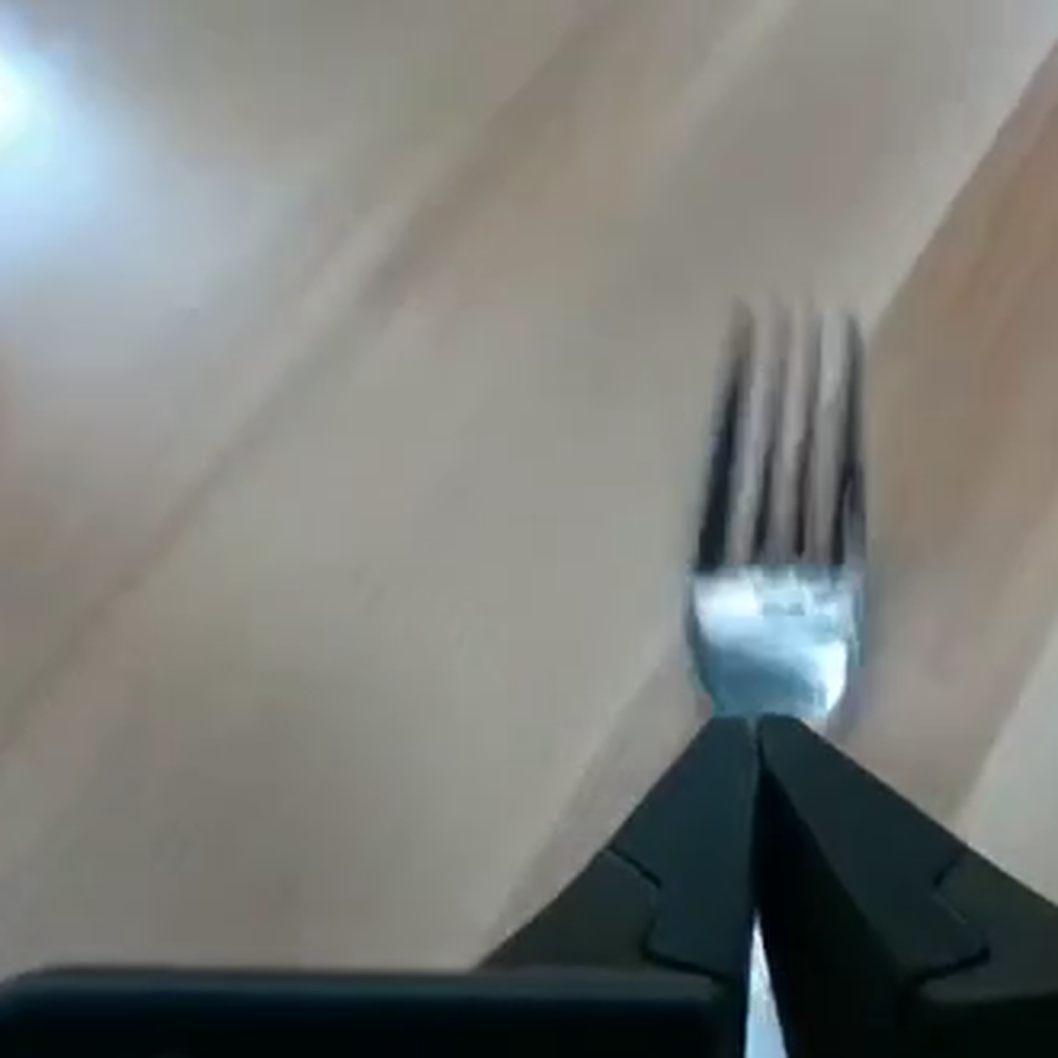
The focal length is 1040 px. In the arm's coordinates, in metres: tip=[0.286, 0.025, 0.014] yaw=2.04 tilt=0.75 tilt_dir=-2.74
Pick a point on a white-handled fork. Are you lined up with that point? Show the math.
White-handled fork: pixel (777, 629)
Where the gripper would land if lowered vertically: (737, 808)
Gap right in the image ≈ 0.006 m
Gap up in the image ≈ 0.024 m
Image right, in the arm's axes = (cos(yaw), sin(yaw)) = (cos(2.04), sin(2.04)) = (-0.452, 0.892)
Image up, in the arm's axes = (-sin(yaw), cos(yaw)) = (-0.892, -0.452)
Move = gap right × image right + gap up × image up = 0.006 × (-0.452, 0.892) + 0.024 × (-0.892, -0.452) = (-0.024, -0.005) m
Goal = tip + move = (0.286, 0.025) + (-0.024, -0.005) = (0.262, 0.020) m
Length of the move = √((-0.024)² + (-0.005)²) = 0.025 m
Lined up (within 0.02 m)? 0.025 ≥ 0.02, so no
